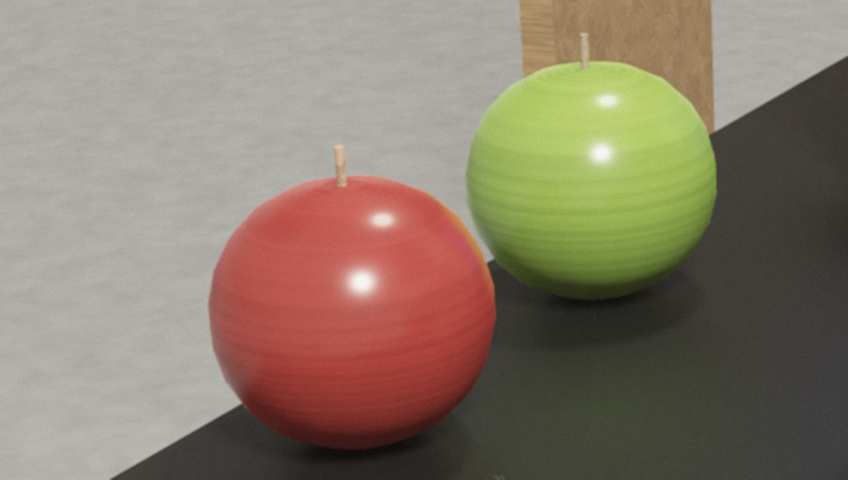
Q: What's the camera's distance to the point at column 547, row 297? [centimeters] Leave out the unit.
A: 69.4
Q: What's the camera's distance to the point at column 0, row 341? [centimeters] Leave out the unit.
A: 335.1
Q: What's the camera's distance to the point at column 617, row 213? [centimeters] Leave out the unit.
A: 65.2
Q: What's the camera's distance to the point at column 259, row 381? [centimeters] Leave out the unit.
A: 56.6
Q: What's the camera's distance to the point at column 544, row 445? [centimeters] Leave out the unit.
A: 58.6
Q: What's the camera's distance to the point at column 105, row 458? [centimeters] Leave out the unit.
A: 290.4
Q: The point at column 0, row 341 from the point at column 105, row 458, distance? [centimeters] Leave out the unit.
A: 51.4
Q: What distance separates the point at column 462, row 148 from the camera? [centimeters] Leave out the unit.
A: 419.2
